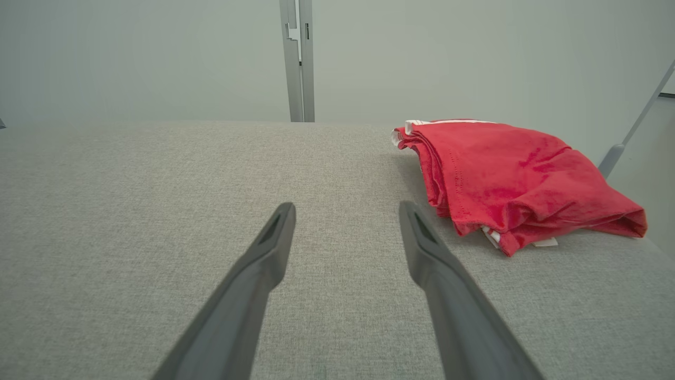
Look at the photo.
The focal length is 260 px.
| the spot at pixel (518, 173)-to-spot at pixel (353, 182) depth gap | 0.057 metres. |
| distance camera to the spot at pixel (468, 154) | 0.237 metres. |
| point-to-point distance the spot at pixel (145, 54)–the spot at pixel (468, 154) | 0.775 metres. |
| estimated depth of the spot at pixel (402, 79) | 0.664 metres. |
| straight-line distance the spot at pixel (518, 173) to the spot at pixel (402, 79) | 0.503 metres. |
| the spot at pixel (109, 292) vs the spot at pixel (158, 69) farther | The spot at pixel (158, 69). |
| the spot at pixel (145, 54) range from camera | 0.626 metres. |
